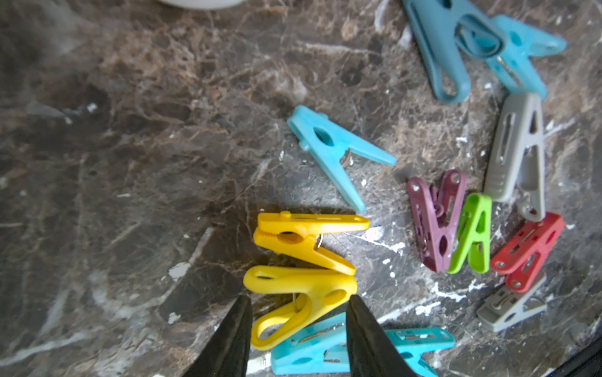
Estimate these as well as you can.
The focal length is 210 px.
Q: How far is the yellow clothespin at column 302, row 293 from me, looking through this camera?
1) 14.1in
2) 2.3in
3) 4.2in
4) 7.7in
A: 3
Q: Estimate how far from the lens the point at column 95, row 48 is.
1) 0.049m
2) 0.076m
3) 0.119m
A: 2
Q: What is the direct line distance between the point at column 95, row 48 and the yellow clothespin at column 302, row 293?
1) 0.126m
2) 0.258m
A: 1
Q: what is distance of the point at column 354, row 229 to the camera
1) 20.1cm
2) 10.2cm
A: 2
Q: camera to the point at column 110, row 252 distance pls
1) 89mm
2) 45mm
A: 1
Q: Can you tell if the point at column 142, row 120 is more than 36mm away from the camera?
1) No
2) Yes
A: 2
